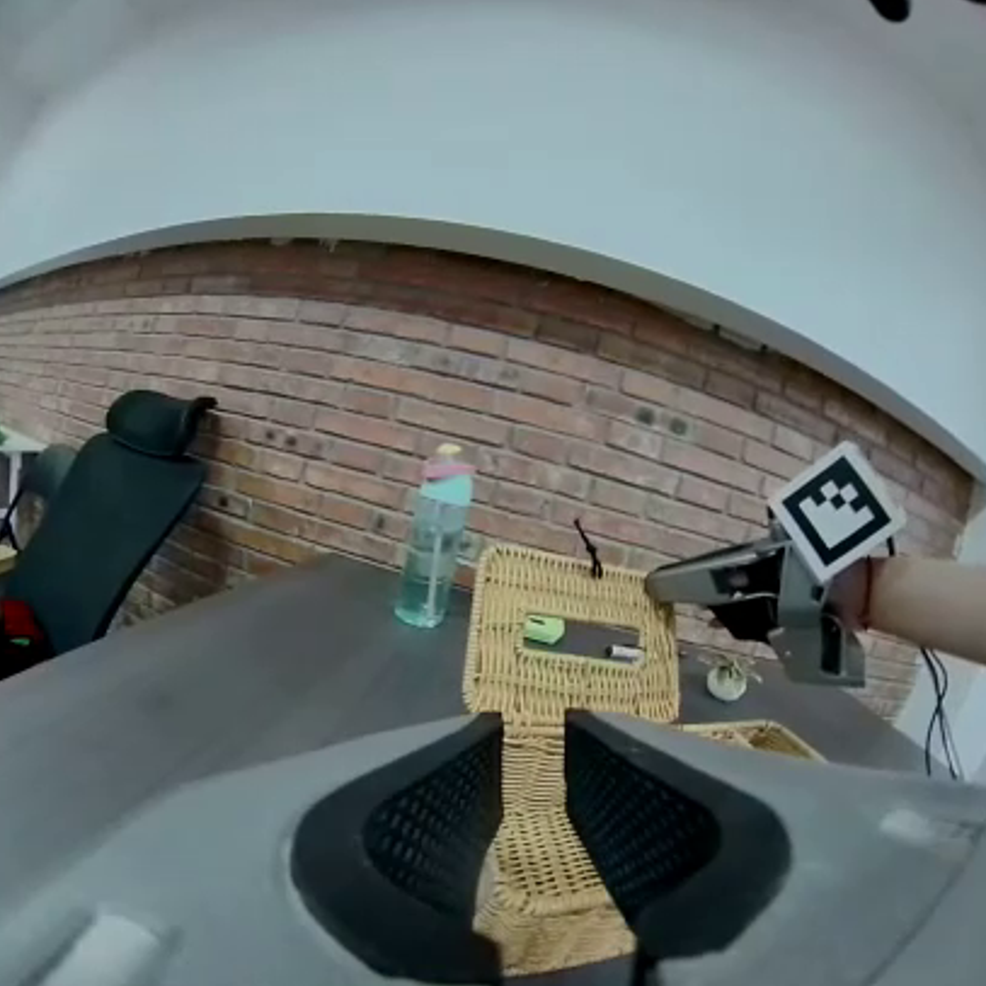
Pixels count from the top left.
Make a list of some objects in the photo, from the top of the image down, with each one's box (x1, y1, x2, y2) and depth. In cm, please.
- clear water bottle: [395, 443, 475, 627]; 51.3 cm
- green eraser: [523, 615, 567, 644]; 59.3 cm
- small white round object: [705, 666, 749, 703]; 53.6 cm

